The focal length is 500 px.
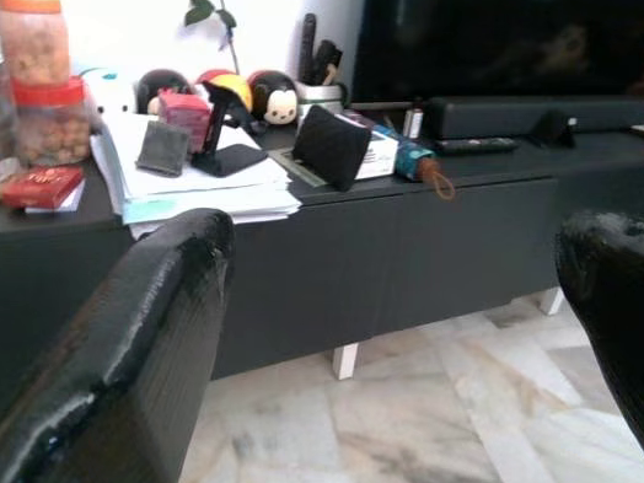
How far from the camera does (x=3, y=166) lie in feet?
2.102

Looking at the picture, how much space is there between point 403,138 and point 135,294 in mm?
838

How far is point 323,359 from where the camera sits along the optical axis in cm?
122.7

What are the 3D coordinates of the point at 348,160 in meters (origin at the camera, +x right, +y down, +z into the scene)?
(0.041, -0.127, 0.776)

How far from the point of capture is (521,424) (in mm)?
1112

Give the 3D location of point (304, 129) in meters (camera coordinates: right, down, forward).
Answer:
(-0.031, -0.192, 0.848)

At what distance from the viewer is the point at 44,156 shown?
740 mm

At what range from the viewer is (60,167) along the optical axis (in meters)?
0.749

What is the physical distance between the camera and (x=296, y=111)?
3.247 feet

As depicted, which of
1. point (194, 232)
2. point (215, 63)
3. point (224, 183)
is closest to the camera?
point (194, 232)

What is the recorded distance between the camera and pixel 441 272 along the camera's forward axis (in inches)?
37.50

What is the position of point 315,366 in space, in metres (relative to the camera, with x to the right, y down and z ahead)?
(-0.016, 0.301, 1.205)

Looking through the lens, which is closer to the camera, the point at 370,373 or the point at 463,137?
the point at 463,137

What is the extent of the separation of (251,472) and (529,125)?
3.043ft

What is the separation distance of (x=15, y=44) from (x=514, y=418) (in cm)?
117.4

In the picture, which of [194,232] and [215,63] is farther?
[215,63]

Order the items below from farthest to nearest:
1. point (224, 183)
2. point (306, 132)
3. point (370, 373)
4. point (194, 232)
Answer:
point (370, 373) > point (306, 132) > point (224, 183) > point (194, 232)

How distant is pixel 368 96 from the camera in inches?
39.25

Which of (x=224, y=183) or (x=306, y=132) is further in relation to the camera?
(x=306, y=132)

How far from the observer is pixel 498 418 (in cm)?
112.3

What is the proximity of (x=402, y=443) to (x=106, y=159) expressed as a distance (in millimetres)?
794

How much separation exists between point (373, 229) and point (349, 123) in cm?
17.8

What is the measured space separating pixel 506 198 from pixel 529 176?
6.4cm
